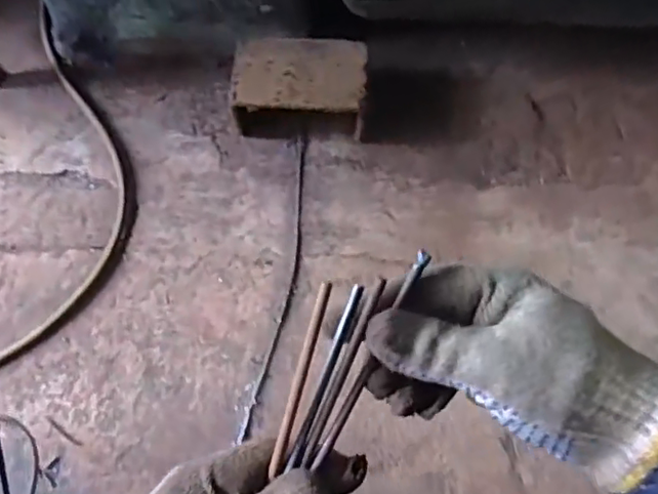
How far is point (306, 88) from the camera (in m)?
1.409
